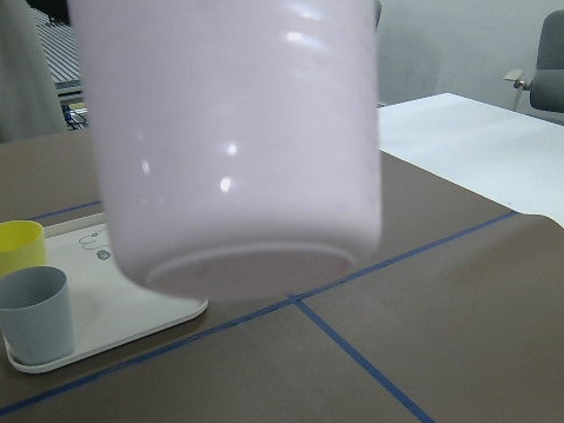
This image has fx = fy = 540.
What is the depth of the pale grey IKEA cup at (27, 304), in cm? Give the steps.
Physical size ≈ 9.9 cm
Opposite edges: (22, 269), (36, 364)
Size in pixels = √((36 − 22)² + (364 − 269)²) = 96 px
Distance from the camera = focal length × physical size / size in pixels = 540 × 9.9 / 96 = 55.7 cm
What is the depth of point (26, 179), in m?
0.985
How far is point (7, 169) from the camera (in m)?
1.033
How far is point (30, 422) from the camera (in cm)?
50.0
